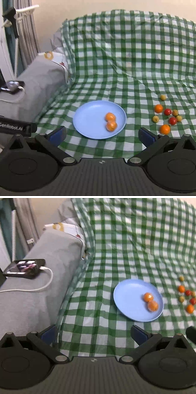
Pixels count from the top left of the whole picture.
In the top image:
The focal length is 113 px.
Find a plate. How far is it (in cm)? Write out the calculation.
Pixel: (88, 118)
Edges: (72, 119), (126, 119)
Span in the image = 126 − 72 = 54 px
Real span ≈ 19.8 cm
Distance = focal length × real span ÷ span in the image = 113 × 19.8 ÷ 54 = 41.4 cm
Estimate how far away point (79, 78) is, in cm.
69.9
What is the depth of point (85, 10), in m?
0.649
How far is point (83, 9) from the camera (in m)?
0.645
